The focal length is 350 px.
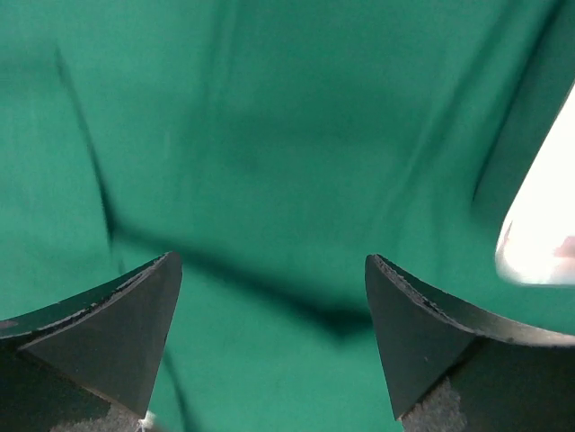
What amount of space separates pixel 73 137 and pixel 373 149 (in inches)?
6.65

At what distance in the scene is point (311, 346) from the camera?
29.5 centimetres

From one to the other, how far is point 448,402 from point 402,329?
30mm

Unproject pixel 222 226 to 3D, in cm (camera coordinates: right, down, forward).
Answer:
(-4.1, 0.4, 22.8)

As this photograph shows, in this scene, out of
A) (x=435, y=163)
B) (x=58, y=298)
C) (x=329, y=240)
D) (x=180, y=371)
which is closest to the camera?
(x=435, y=163)

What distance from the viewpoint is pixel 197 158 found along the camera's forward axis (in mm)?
204

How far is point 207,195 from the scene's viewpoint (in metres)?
0.216

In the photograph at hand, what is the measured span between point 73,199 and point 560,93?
0.881 feet

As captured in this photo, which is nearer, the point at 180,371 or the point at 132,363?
the point at 132,363

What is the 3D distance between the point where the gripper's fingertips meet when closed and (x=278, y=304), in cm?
12.7

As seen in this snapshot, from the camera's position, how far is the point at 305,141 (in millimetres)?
200

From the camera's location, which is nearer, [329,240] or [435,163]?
[435,163]

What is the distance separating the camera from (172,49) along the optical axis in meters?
0.173

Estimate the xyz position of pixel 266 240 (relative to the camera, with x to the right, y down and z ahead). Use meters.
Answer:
(-0.013, 0.014, 0.236)

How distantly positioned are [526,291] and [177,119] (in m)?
0.278

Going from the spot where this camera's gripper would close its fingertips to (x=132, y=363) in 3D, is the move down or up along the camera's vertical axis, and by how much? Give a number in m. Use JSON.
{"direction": "down", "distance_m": 0.025}

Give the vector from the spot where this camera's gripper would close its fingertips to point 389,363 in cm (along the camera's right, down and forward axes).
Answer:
(4.0, 3.0, -3.2)

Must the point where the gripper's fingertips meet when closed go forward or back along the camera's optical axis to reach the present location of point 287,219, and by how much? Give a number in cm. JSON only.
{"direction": "forward", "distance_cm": 7.8}

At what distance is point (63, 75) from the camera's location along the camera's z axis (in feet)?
0.582

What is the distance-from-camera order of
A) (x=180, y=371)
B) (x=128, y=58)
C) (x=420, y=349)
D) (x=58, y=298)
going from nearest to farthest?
(x=420, y=349) → (x=128, y=58) → (x=58, y=298) → (x=180, y=371)

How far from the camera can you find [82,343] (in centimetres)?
7.8

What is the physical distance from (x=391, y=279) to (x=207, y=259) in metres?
0.156

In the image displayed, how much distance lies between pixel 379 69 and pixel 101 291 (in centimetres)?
16.2

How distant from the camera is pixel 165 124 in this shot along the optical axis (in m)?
0.192

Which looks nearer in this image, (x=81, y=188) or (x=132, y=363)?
(x=132, y=363)

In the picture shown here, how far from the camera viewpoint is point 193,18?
0.166 meters

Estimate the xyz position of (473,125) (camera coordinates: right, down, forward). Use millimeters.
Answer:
(106, -53, 197)
